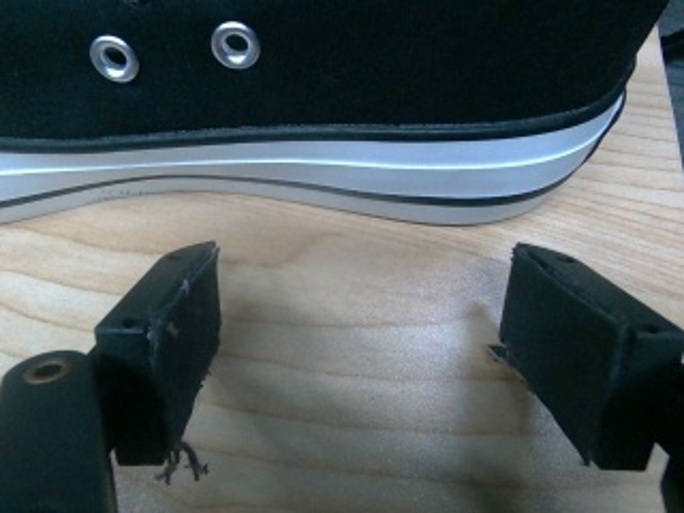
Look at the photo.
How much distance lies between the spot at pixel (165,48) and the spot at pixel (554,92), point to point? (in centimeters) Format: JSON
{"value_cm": 7.3}

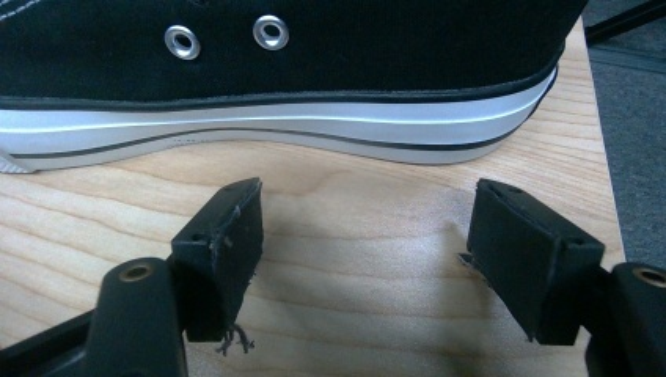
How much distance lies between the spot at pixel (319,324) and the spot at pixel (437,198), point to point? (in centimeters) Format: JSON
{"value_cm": 5.5}

